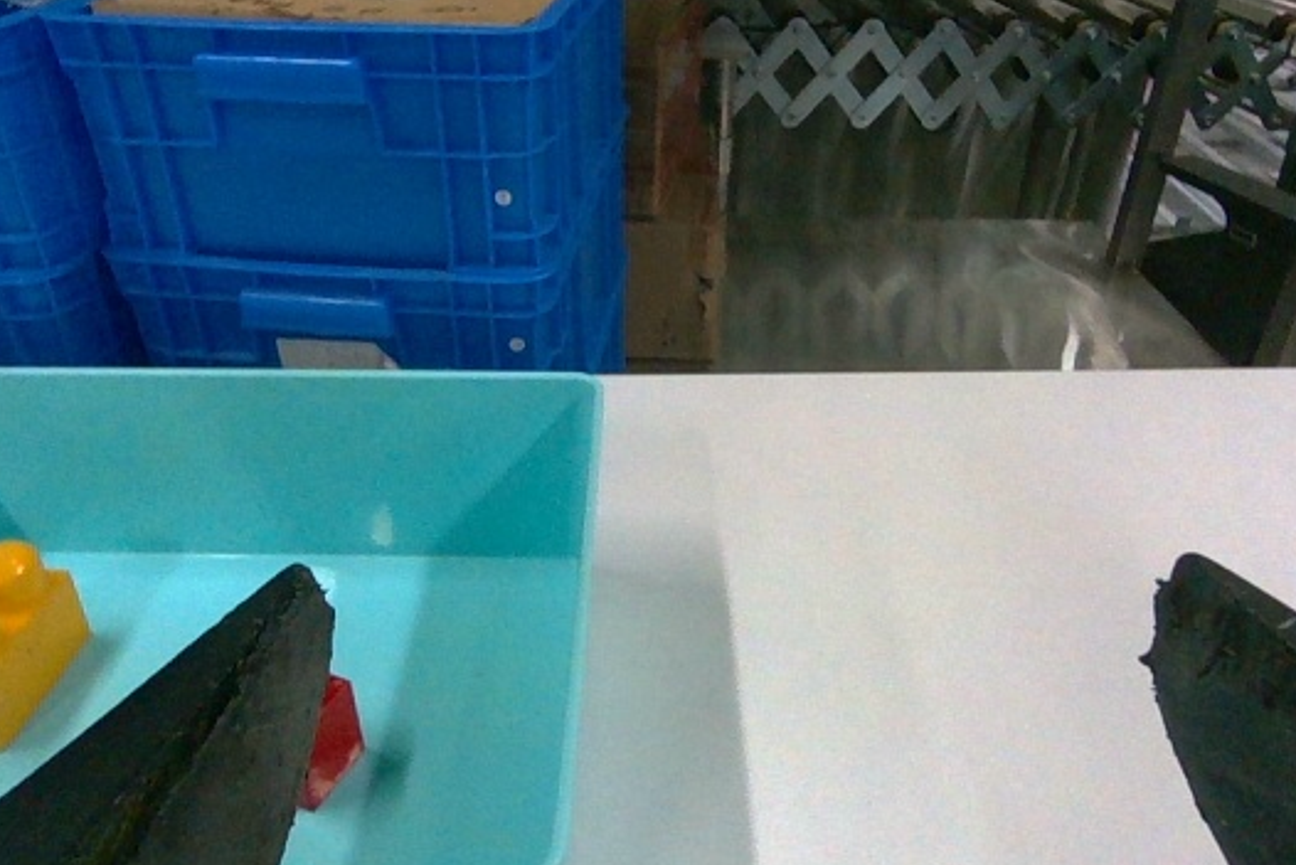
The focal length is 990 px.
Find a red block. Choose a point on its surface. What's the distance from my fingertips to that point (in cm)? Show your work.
Where the fingertips would meet: pixel (733, 582), depth ~ 10.1 cm
Red block: pixel (338, 740), depth ~ 36.3 cm
Ahead = object depth - fingertip depth = 36.3 - 10.1 = 26.2 cm
Right of the fingertips ~ -12.1 cm
Down from the fingertips ~ 11.8 cm
Distance = sqrt(ahead**2 + right**2 + down**2) = sqrt(26.2**2 + (-12.1)**2 + 11.8**2) = 31.2 cm
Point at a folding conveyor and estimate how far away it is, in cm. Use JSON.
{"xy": [952, 65], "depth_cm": 151.4}
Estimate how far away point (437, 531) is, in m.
0.470
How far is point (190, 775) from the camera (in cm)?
7.2
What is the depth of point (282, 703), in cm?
8.6
